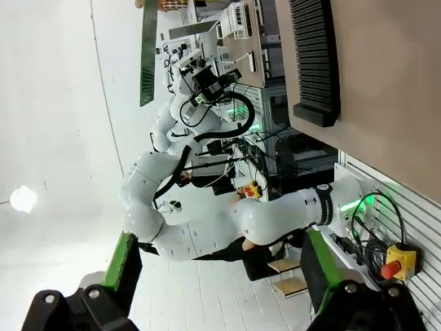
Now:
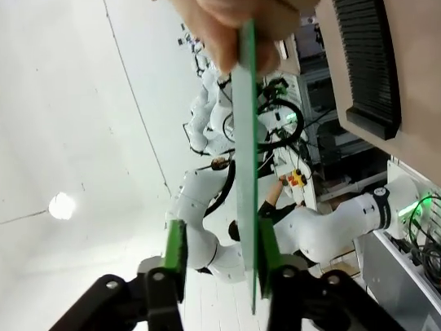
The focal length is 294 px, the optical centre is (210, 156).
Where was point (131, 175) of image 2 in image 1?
[94, 179]
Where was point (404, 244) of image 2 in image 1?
[348, 243]
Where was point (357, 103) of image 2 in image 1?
[304, 100]
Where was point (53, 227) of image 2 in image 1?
[11, 222]
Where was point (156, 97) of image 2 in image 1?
[127, 104]
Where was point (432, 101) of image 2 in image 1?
[366, 87]
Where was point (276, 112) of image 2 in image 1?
[238, 122]
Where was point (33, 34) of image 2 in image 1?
[18, 25]
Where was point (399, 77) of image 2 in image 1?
[339, 70]
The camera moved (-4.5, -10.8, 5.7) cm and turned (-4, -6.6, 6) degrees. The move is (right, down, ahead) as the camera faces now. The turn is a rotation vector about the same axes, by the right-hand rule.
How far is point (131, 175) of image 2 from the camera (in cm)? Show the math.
Match in image 1: (94, 179)
Lens distortion: too large to triangulate
Depth by eye ≈ 504.2 cm
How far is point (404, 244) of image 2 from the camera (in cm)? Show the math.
Match in image 1: (348, 243)
Lens distortion: too large to triangulate
Depth by eye ≈ 80.3 cm
